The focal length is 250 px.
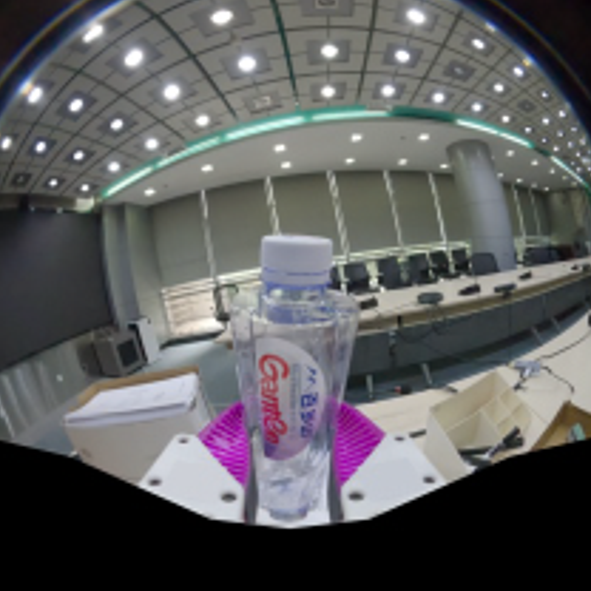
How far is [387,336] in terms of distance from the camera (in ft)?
6.166

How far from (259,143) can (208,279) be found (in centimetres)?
292.7

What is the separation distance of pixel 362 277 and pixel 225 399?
365.7cm

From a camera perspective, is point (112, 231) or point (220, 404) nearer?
point (220, 404)

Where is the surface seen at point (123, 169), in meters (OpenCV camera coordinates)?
(-2.523, -1.901, 2.618)

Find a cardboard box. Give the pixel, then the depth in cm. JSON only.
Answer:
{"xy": [140, 444], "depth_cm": 30.1}

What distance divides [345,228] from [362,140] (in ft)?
6.754

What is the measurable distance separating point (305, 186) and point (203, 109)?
3227 millimetres

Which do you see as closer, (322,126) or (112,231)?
(322,126)

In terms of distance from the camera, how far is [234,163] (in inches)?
143.78

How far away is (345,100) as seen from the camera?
90.28 inches

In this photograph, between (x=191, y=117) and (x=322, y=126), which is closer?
(x=191, y=117)

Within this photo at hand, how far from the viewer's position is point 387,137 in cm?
322.0

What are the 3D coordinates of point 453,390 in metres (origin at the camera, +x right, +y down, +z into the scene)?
(0.450, 0.266, 0.559)

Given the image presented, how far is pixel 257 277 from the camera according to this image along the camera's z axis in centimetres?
494.6

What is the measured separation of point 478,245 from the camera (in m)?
3.424

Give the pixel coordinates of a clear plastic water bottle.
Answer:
[294, 385]

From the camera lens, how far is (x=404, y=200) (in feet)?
16.711

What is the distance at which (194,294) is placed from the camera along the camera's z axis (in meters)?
4.928
